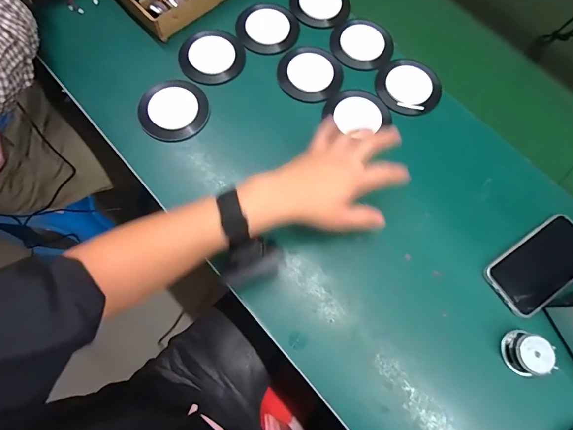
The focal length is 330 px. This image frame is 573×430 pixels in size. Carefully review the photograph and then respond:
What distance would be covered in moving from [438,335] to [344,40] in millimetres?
457

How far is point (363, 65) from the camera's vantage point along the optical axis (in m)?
0.533

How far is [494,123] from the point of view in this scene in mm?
640

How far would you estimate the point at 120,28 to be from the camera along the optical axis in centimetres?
51.6

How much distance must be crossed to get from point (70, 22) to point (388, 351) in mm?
674

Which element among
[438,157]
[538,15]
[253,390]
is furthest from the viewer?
[538,15]

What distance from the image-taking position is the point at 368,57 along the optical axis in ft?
1.759

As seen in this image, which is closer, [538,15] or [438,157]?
[438,157]

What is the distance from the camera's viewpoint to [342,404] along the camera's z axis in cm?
38.6

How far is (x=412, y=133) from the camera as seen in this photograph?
487 millimetres

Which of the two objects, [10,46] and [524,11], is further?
[524,11]

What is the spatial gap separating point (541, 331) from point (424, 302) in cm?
13.8

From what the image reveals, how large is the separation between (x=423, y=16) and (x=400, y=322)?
0.569m

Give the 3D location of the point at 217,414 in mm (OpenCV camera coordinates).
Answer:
(-98, 283, 472)

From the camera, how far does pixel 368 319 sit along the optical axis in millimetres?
412

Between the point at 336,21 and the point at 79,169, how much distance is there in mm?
540

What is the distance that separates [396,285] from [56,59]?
0.599 metres

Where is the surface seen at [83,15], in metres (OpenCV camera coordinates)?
(-0.327, -0.321, 0.528)

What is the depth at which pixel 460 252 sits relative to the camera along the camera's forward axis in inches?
17.15

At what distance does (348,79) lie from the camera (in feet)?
1.696

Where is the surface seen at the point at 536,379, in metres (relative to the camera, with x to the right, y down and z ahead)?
(0.293, 0.193, 0.396)

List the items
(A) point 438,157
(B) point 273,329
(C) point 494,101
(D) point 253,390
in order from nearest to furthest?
(B) point 273,329 < (A) point 438,157 < (D) point 253,390 < (C) point 494,101
